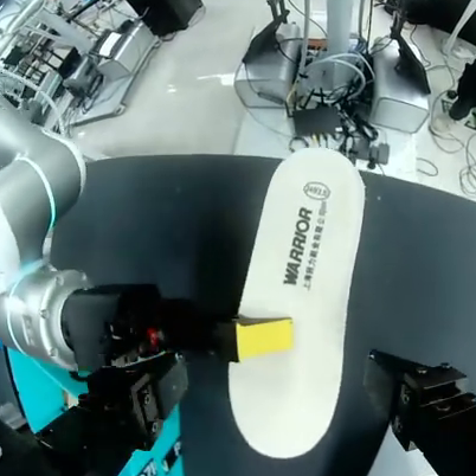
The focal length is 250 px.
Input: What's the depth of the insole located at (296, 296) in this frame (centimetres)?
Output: approximately 16.4cm
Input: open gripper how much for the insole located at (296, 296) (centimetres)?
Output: approximately 7.0cm
